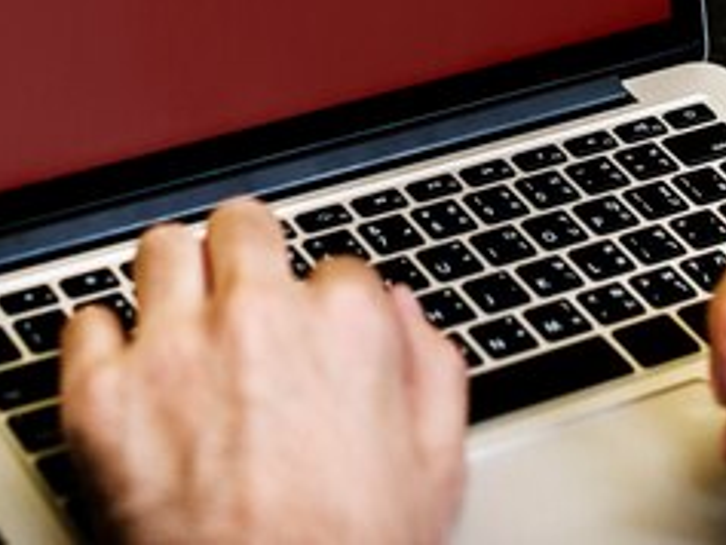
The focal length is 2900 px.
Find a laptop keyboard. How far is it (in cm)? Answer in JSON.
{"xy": [467, 258], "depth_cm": 84.9}
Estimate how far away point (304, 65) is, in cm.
88.1
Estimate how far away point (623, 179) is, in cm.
88.3
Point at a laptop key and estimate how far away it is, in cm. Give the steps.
Location: (546, 378)
Endpoints: (473, 399), (623, 356)
Apparent span = sqrt((623 - 473)^2 + (399 - 356)^2) = 156 px
True span: about 4.4 cm
Depth = focal length * true span / apparent span = 2900 * 4.4 / 156 = 81.8 cm
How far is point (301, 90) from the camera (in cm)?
88.0
